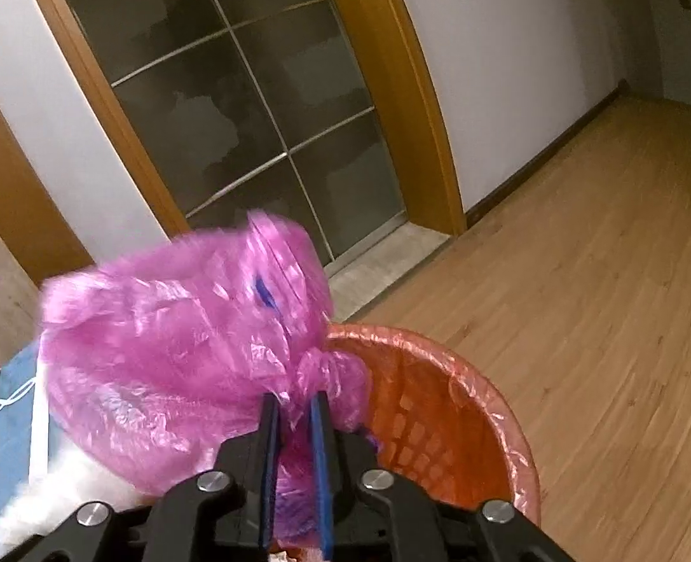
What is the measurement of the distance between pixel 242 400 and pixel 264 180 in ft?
4.364

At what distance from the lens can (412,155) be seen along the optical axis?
1.515 m

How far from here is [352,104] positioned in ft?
4.787

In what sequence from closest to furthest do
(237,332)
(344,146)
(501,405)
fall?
(237,332) < (501,405) < (344,146)

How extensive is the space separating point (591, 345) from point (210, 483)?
1.216 m

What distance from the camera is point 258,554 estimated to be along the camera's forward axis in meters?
0.059

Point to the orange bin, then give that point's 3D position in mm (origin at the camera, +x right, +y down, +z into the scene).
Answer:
(475, 403), at (74, 66, 203)

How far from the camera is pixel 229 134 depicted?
1225mm

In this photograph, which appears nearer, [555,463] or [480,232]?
[555,463]

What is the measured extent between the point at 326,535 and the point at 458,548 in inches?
1.04

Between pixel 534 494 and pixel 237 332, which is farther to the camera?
pixel 534 494

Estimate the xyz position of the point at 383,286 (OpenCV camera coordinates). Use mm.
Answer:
(149, 21, 1526)

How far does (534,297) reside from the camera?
1.227 meters

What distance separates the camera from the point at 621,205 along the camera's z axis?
4.724 ft

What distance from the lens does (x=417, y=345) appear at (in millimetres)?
247

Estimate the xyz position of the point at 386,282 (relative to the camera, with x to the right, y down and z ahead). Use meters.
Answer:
(0.162, 0.007, 1.536)

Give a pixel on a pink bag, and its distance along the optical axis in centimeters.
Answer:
(183, 377), 11.9 centimeters

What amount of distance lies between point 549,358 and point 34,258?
4.604 ft

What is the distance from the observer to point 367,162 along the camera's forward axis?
1589mm
